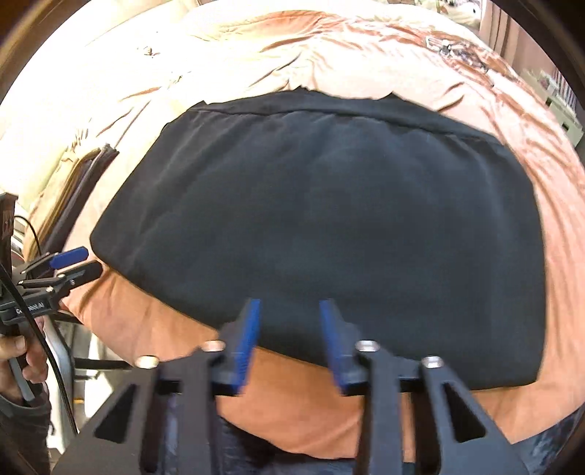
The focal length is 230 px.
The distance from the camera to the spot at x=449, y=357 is 5.4 in.
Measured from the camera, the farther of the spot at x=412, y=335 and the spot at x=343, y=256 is the spot at x=343, y=256.
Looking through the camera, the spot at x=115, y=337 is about 7.8 in away.
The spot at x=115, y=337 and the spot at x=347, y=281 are 10.3 in apart.
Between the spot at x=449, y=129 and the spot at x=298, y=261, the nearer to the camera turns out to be the spot at x=298, y=261.
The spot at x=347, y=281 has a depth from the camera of 7.2 in.
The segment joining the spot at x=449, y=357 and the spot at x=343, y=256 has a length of 5.1 in.
